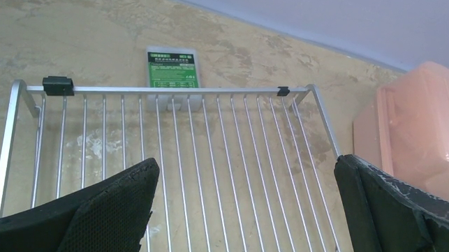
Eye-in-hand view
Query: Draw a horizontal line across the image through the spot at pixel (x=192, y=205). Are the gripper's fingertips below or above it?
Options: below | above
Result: above
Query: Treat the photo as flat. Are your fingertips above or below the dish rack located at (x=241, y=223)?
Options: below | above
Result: above
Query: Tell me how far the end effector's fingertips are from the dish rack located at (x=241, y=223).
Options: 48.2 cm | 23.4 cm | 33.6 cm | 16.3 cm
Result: 33.6 cm
